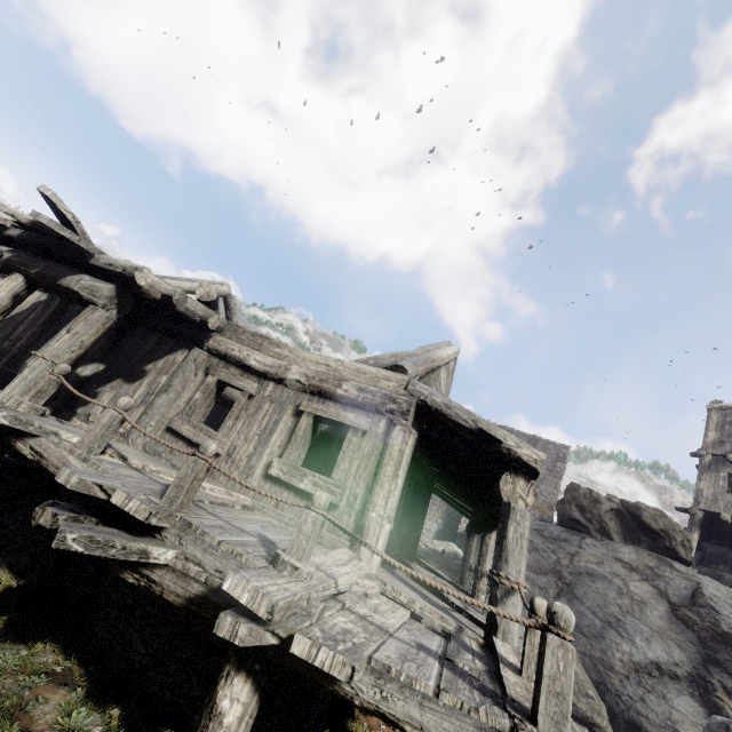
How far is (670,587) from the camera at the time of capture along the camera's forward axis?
1162 centimetres

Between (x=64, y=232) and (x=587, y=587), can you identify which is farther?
(x=587, y=587)

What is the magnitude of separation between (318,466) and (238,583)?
608cm

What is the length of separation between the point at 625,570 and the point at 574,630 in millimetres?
2781

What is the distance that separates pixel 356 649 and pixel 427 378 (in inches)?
254

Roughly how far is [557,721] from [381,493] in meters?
3.28

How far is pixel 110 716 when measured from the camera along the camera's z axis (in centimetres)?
448

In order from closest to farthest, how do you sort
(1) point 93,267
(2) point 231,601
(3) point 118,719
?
(2) point 231,601 → (3) point 118,719 → (1) point 93,267

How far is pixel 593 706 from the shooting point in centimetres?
950

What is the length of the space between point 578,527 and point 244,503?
14.7 meters

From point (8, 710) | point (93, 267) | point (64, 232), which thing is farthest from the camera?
point (93, 267)

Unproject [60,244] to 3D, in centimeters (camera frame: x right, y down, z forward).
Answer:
(-535, -213, 639)

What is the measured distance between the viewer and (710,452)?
56.5ft

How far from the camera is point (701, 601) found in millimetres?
10734

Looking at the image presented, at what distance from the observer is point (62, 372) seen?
5352 mm

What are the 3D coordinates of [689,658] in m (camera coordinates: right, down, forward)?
(8.86, 8.02, 10.04)

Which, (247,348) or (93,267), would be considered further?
(247,348)

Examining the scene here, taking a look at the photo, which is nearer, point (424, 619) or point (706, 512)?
point (424, 619)

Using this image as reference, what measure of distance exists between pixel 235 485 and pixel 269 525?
122 cm

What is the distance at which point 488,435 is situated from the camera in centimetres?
566

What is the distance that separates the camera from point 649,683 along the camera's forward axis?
9961 mm

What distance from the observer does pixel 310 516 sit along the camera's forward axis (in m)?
3.63

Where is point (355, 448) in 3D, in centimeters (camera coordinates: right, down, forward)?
(-18, 137, 603)
